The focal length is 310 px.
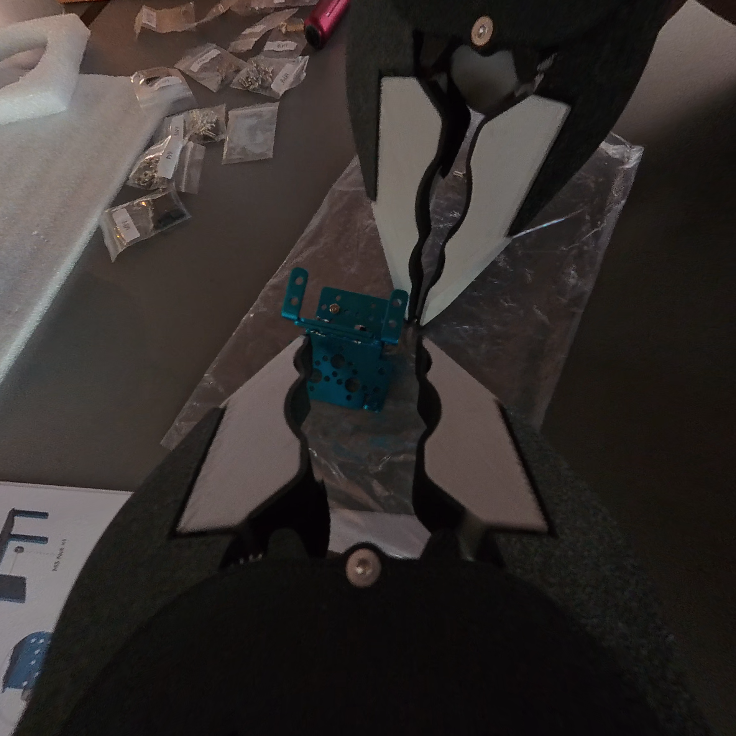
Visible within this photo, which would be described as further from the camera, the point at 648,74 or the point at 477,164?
the point at 648,74

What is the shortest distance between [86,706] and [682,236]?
0.29 m

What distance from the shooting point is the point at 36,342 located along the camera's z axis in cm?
19.8

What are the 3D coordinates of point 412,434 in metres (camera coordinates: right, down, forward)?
(0.023, 0.035, 0.160)

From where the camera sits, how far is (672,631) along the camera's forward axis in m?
0.13

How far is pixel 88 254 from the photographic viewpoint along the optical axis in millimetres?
217

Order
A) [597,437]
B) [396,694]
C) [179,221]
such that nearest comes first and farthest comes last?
[396,694] < [597,437] < [179,221]

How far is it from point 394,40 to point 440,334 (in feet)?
0.39

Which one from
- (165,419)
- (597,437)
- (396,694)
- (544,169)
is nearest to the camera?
(396,694)

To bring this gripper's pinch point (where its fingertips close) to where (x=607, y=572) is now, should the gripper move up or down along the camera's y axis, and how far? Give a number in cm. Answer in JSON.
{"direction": "down", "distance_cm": 5.1}

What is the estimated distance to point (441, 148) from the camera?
0.11m

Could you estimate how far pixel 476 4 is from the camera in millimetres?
88

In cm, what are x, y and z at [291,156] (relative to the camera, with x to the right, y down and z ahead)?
(-5.6, -15.6, 22.8)

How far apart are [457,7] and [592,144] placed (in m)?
0.06

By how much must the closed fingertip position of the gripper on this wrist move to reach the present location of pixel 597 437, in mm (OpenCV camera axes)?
(113, 49, -1)

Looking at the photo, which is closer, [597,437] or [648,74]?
[597,437]

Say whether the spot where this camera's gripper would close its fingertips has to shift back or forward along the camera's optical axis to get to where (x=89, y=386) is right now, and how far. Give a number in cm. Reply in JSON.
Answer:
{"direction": "forward", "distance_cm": 3.2}

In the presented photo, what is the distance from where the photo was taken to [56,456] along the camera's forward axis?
0.17m

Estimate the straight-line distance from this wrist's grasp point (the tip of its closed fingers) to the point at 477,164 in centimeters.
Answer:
8.2

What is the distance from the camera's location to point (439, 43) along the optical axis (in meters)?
0.10

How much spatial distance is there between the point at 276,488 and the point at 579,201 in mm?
238

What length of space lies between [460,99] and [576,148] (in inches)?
2.03

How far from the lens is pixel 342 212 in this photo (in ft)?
0.68

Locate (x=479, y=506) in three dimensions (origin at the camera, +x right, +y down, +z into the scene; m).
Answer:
(0.024, 0.029, 0.065)

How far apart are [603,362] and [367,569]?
0.17 m

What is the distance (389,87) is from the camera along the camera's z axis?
110 millimetres

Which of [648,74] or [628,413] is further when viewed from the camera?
[648,74]
